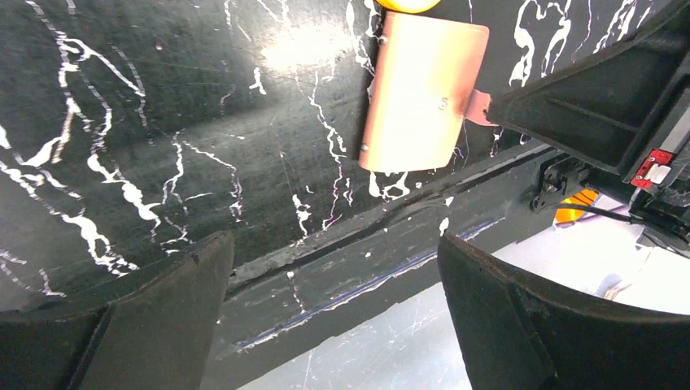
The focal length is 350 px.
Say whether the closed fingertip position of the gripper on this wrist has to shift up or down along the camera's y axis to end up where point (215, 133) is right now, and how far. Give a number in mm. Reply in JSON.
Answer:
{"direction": "up", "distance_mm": 57}

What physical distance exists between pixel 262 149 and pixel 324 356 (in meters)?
0.264

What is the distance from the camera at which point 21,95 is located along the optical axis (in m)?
0.164

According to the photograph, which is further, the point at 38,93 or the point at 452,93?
the point at 452,93

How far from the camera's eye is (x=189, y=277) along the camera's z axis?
0.108m

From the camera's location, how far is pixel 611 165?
184mm

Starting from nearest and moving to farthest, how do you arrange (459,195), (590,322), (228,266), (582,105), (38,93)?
(590,322) < (228,266) < (38,93) < (582,105) < (459,195)

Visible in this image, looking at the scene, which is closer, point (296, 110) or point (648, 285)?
point (296, 110)

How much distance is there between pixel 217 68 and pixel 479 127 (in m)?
0.225

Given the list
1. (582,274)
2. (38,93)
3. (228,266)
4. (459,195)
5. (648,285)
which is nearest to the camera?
(228,266)

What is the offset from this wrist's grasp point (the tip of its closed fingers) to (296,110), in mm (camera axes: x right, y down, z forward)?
(-25, -75, 79)

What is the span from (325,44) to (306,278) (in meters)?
0.198

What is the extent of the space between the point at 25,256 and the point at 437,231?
33.0 cm

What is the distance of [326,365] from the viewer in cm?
40.5

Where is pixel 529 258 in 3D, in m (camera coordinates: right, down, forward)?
(0.267, 0.085, 0.490)

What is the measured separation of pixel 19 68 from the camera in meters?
0.159

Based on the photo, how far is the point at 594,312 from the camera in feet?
0.218

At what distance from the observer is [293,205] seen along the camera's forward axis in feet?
0.876

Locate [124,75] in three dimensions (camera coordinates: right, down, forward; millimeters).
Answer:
(-109, -63, 178)

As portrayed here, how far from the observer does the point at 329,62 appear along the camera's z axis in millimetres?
221

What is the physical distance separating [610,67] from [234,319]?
315mm

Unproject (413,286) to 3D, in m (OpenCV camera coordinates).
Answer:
(0.085, 0.099, 0.396)

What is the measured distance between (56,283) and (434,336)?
0.435m

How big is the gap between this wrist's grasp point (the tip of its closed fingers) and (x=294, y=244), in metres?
0.146

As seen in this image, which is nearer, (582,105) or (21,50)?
(21,50)

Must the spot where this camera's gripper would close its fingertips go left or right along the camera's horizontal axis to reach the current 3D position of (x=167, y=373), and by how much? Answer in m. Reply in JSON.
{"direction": "left", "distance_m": 0.044}

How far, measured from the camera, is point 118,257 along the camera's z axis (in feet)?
0.746
